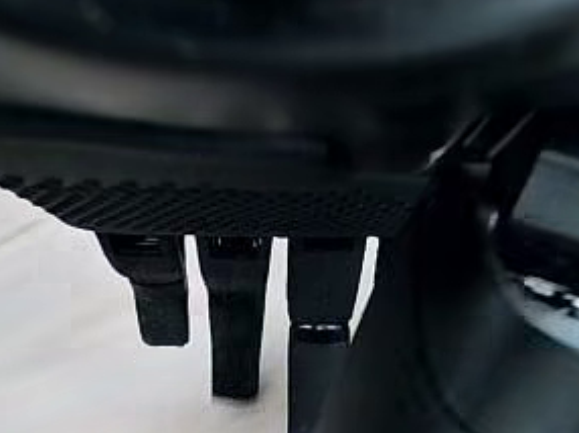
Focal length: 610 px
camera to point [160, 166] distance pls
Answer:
0.063 metres
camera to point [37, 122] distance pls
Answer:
0.059 metres
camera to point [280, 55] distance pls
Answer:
0.051 metres
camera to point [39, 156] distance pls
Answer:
0.064 metres
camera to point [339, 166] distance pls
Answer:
0.062 metres
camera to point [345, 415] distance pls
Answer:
0.061 metres
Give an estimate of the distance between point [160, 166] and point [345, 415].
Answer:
0.031 metres
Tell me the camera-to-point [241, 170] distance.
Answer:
0.063 metres
